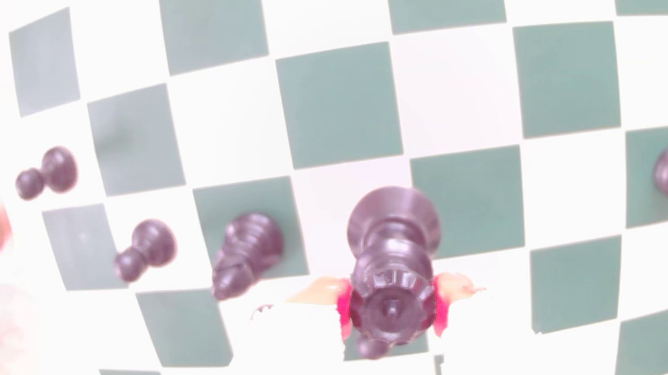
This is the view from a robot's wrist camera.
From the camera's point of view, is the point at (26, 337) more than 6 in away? Yes.
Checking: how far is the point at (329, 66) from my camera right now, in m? 0.172 m.
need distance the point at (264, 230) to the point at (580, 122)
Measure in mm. 112 mm.
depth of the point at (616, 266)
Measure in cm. 18.3 cm.
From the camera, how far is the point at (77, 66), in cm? 17.9 cm.
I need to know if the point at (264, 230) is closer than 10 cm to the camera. No.
